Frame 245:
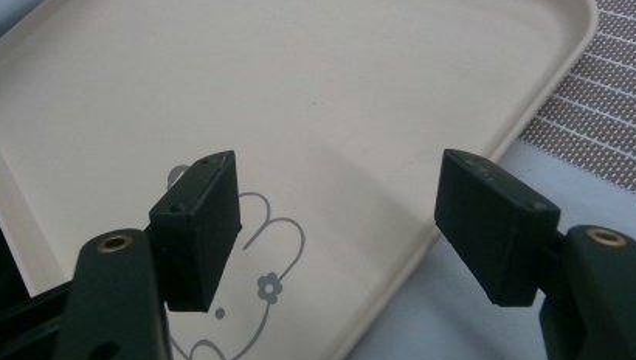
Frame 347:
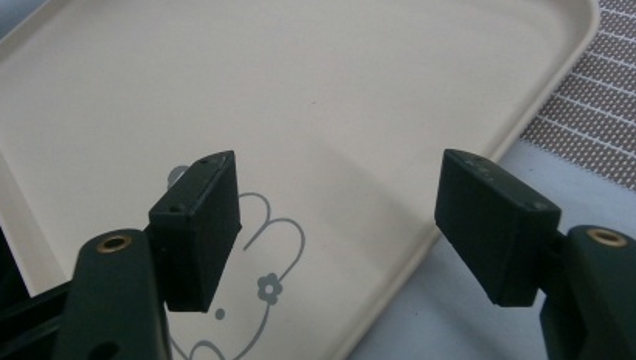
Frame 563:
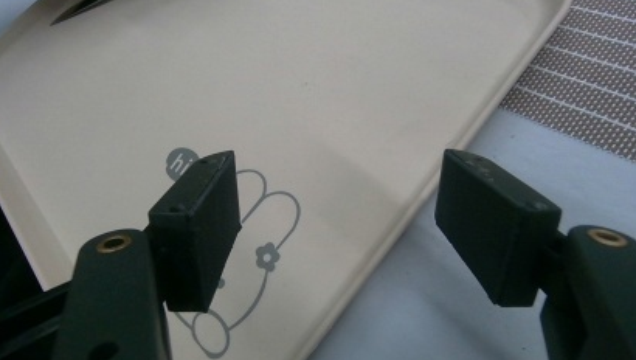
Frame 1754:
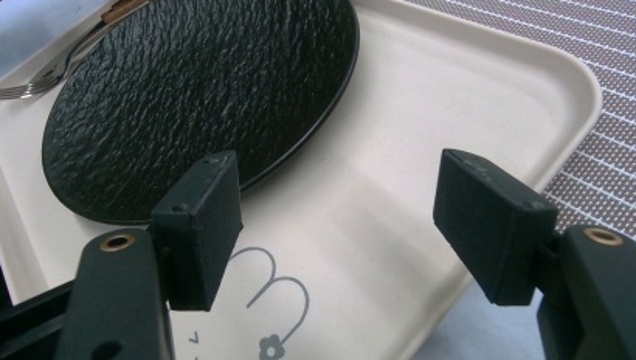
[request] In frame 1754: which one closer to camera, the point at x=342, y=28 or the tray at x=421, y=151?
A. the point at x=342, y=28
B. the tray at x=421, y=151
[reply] B
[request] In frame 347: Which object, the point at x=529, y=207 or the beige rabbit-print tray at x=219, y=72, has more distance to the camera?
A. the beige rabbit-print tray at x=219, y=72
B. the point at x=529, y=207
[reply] A
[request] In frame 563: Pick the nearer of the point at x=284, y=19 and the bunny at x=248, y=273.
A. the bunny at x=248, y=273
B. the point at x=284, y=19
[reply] A
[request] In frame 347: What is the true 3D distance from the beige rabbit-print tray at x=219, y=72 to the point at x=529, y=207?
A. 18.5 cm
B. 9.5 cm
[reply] A
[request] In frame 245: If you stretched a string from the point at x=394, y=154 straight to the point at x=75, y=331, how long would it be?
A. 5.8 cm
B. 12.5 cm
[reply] B
